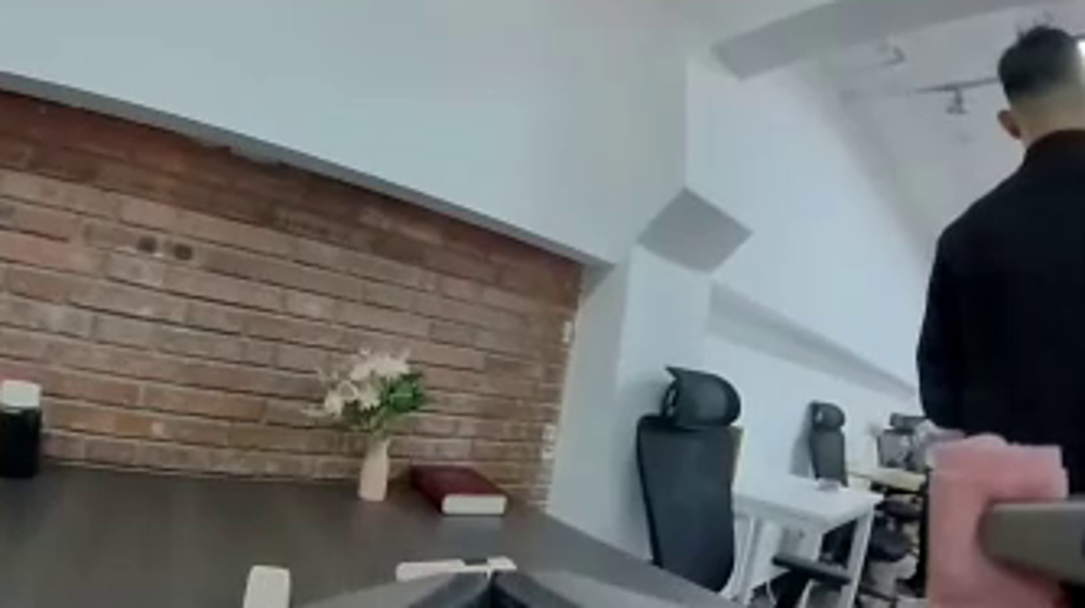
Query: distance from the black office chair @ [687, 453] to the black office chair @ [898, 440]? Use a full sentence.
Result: The black office chair @ [687, 453] and the black office chair @ [898, 440] sit about 128.1 in from each other.
